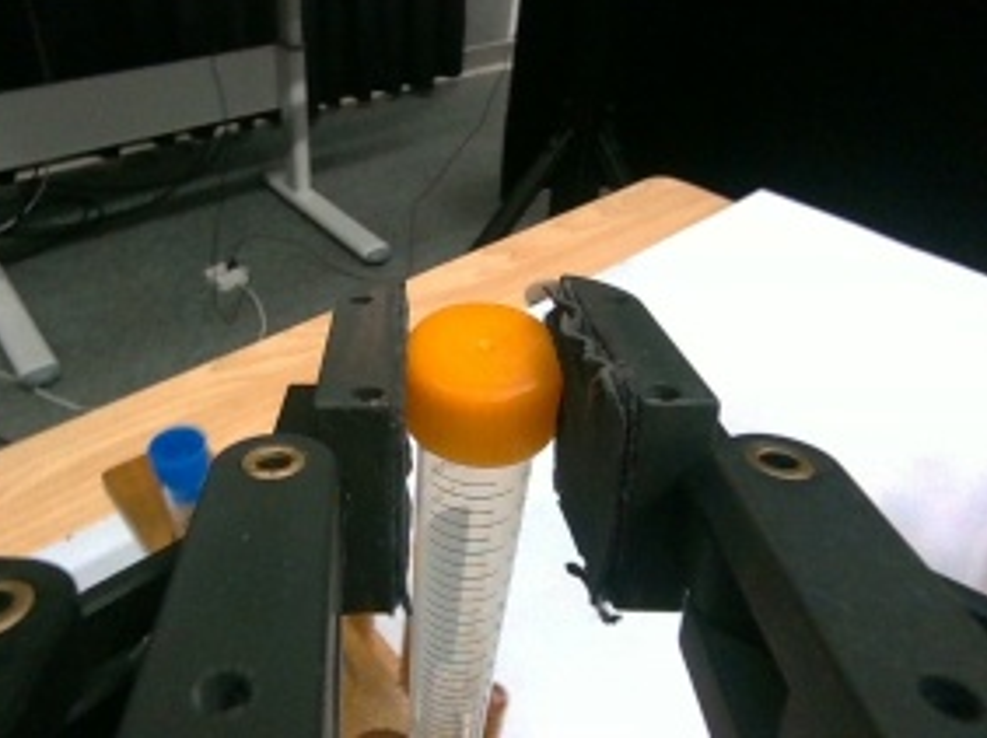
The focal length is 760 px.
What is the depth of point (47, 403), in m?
1.328
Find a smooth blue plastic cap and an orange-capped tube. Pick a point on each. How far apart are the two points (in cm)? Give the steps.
Smooth blue plastic cap: pixel (180, 449), depth: about 21.8 cm
Orange-capped tube: pixel (484, 362), depth: about 8.9 cm
Offset in the image plane: about 8.1 cm
Depth offset = 21.8 - 8.9 = 12.9 cm
Straight-line distance = sqrt(offset in the image plane^2 + depth offset^2) = sqrt(8.1^2 + 12.9^2) = 15.2 cm
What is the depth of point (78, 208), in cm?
189.7
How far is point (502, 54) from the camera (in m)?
2.896
